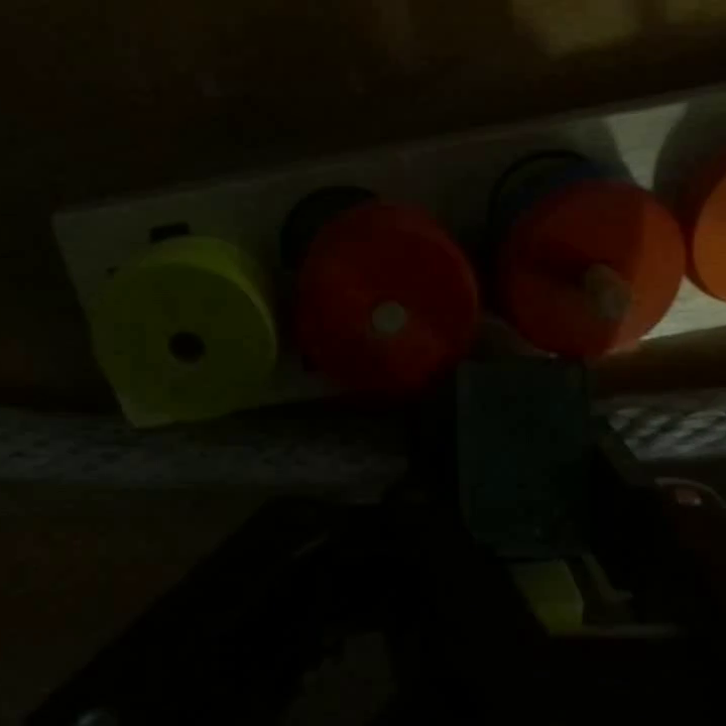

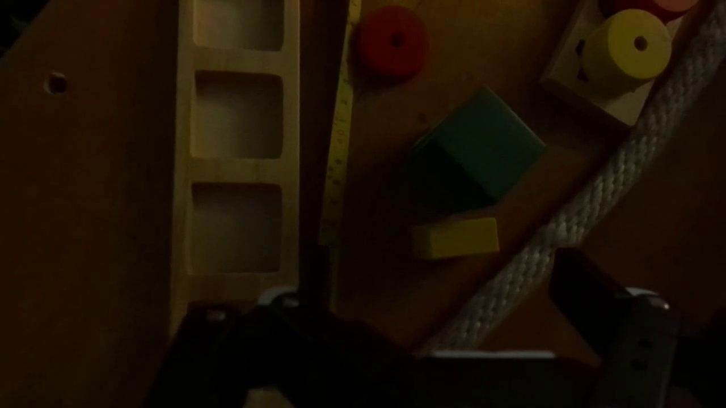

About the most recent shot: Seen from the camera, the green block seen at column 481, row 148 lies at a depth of 15 cm.
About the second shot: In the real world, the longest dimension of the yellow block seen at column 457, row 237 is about 4 cm.
